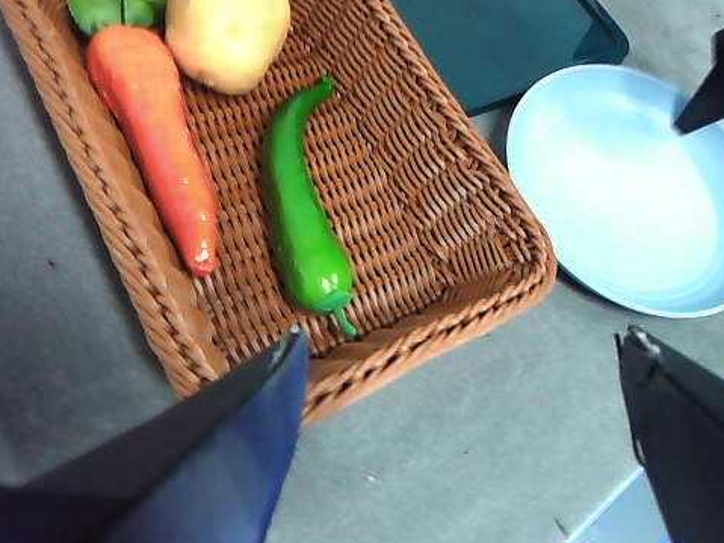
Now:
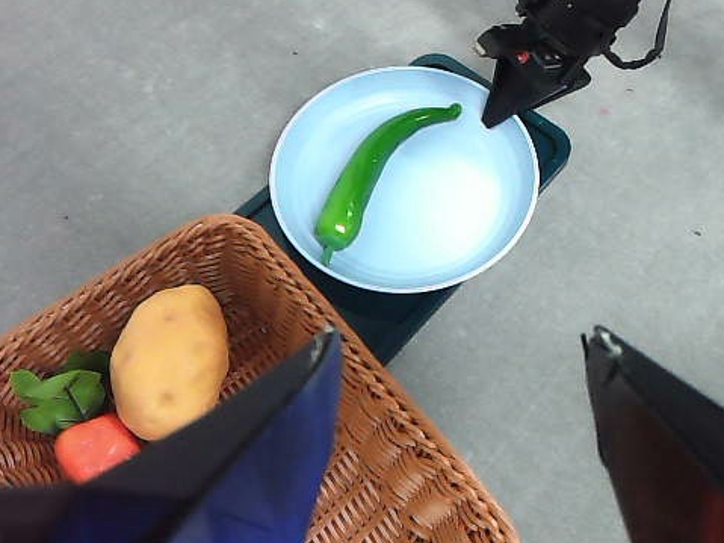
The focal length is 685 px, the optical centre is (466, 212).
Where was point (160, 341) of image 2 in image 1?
out of view
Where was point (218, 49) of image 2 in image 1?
out of view
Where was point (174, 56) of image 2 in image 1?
out of view
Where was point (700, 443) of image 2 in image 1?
on the gripper
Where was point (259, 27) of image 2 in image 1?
out of view
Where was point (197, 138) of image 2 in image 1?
out of view
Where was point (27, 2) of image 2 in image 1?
out of view
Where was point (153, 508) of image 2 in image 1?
on the gripper
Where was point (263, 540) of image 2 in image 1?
on the gripper
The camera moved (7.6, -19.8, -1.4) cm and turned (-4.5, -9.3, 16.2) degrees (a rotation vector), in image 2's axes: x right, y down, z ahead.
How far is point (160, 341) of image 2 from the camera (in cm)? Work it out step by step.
In image 1: out of view, so can't triangulate
Depth ≈ 39.0 cm
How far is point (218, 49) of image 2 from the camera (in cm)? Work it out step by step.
In image 1: out of view, so can't triangulate
Depth ≈ 59.6 cm
